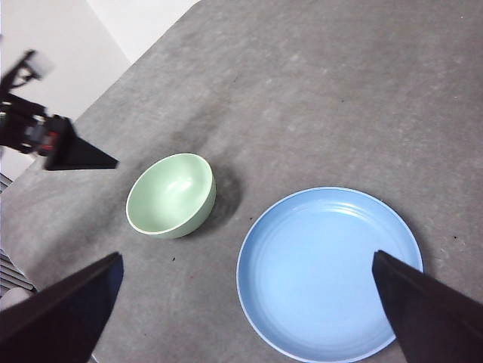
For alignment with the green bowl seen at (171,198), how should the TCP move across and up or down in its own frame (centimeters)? left: 12.0, then down: 14.9
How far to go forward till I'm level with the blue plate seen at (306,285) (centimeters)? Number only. 21.5
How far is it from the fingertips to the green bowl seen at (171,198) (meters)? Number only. 0.432
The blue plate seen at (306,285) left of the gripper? no
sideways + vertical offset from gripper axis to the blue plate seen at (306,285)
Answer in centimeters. right: 6.6, then down: 18.1
